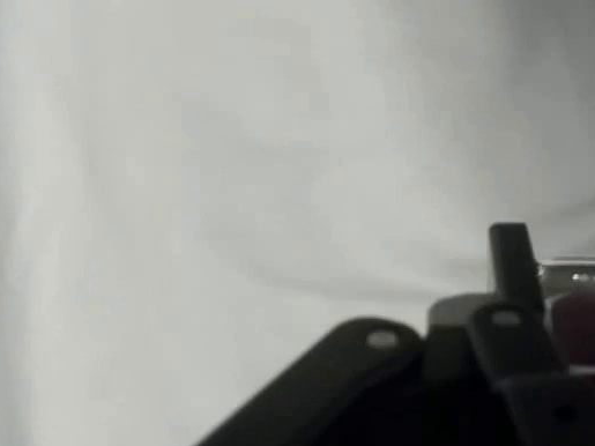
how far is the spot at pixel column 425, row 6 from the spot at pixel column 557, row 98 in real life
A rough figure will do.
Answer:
2 inches
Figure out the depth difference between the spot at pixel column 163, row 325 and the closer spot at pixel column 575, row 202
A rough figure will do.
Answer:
3 inches
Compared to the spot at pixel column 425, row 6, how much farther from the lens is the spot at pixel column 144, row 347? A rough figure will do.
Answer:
4 inches
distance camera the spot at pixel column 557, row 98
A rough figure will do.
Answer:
12 inches
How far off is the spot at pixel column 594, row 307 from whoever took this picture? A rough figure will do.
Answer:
6 inches
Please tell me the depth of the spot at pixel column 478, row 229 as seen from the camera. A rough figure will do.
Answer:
13 inches
